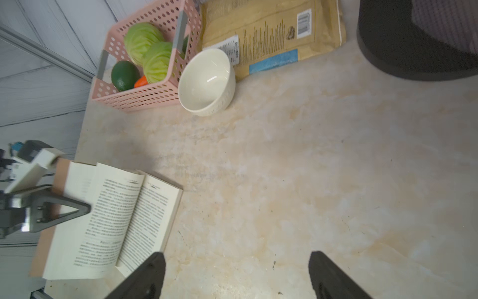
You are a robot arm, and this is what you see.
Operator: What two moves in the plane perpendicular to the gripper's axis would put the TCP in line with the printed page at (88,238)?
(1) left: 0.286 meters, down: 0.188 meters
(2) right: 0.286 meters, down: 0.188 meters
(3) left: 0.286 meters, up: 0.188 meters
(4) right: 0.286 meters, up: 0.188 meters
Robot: 1
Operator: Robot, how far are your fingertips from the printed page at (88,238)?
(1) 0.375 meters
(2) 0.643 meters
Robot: 1
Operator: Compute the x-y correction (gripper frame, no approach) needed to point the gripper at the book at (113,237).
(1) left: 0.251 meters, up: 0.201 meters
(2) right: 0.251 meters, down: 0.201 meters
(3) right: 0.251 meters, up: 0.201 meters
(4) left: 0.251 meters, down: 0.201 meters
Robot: 4
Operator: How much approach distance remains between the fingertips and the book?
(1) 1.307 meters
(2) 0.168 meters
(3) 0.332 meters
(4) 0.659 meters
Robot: 2
